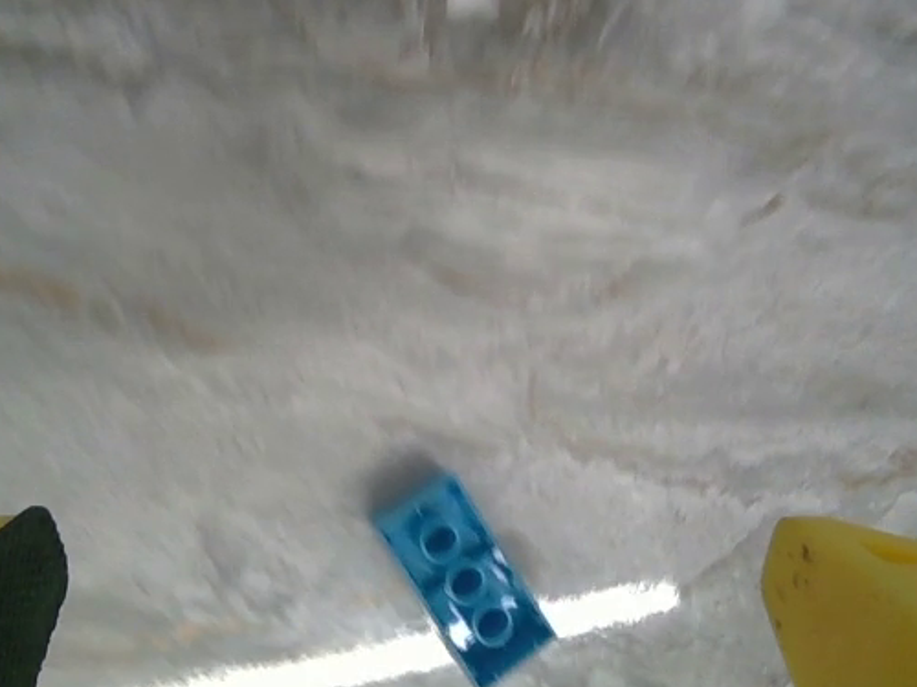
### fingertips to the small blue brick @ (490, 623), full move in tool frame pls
2.9 centimetres right, 12.9 centimetres down, 9.5 centimetres forward

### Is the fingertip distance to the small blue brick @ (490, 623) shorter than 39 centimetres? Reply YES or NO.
YES

